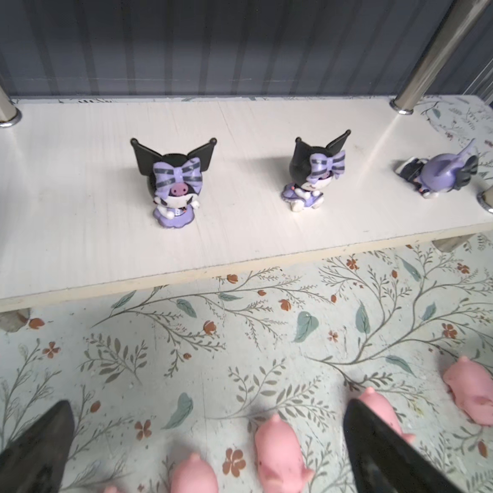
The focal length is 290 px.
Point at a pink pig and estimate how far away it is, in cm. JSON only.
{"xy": [482, 400], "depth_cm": 22.7}
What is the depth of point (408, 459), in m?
0.068
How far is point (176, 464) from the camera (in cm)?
19.8
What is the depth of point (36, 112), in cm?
27.4
